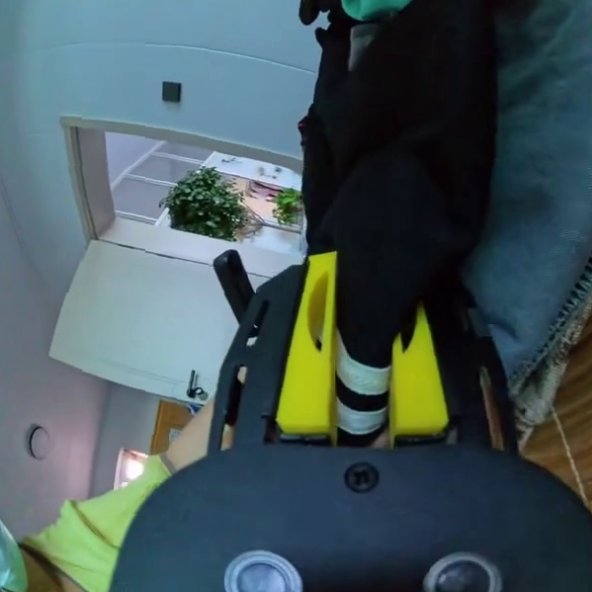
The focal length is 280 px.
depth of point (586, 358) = 0.09 meters
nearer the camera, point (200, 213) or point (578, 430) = point (578, 430)
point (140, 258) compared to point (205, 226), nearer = point (140, 258)
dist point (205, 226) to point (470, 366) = 2.00 meters
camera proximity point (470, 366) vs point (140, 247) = point (470, 366)
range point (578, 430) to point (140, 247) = 1.90 meters
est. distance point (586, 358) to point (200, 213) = 2.00 meters
